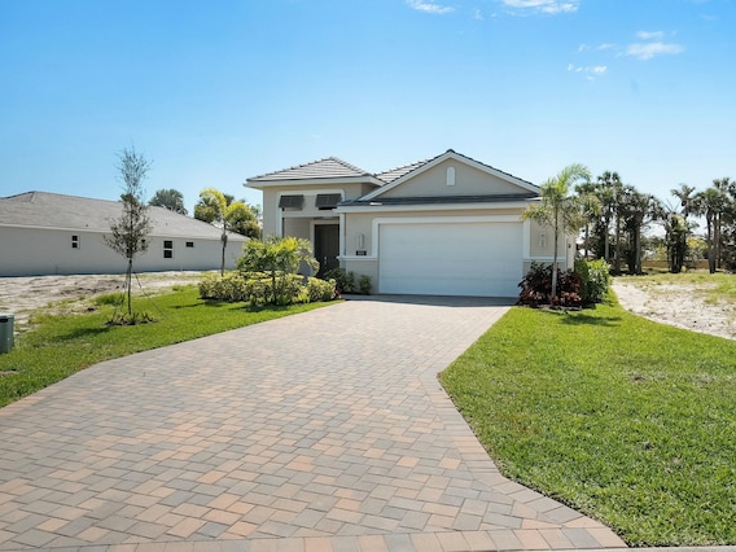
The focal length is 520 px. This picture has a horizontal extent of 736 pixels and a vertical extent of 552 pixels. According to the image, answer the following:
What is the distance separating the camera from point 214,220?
56532 mm

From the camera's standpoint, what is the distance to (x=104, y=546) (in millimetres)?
3174

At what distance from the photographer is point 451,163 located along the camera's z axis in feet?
66.8

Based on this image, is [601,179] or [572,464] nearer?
[572,464]

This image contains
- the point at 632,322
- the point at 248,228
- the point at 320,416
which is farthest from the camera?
the point at 248,228

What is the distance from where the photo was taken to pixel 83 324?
1257cm

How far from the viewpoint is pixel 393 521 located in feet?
11.6

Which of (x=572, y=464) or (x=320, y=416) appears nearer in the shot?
(x=572, y=464)

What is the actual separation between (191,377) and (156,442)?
8.41 ft

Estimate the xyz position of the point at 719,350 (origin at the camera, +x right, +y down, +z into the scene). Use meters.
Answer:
(6.21, 1.32, 9.45)

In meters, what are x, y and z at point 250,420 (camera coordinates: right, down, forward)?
(-1.27, 1.56, 5.58)

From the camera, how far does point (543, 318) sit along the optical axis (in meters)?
13.7

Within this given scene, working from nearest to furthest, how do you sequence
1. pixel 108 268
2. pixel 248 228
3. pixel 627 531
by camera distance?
pixel 627 531 < pixel 108 268 < pixel 248 228

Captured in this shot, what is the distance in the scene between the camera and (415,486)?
4.06 meters

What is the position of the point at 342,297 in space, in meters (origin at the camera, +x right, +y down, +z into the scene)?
(-0.93, 0.78, 18.87)

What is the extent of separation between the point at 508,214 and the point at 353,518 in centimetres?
1637

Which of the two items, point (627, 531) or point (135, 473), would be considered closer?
point (627, 531)

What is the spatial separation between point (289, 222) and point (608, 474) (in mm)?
21416

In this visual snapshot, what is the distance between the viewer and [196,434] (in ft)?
16.9

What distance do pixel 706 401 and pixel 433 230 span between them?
13.9m

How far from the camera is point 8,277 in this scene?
2788cm

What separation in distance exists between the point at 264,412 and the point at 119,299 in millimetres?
13691

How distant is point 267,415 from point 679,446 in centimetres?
404
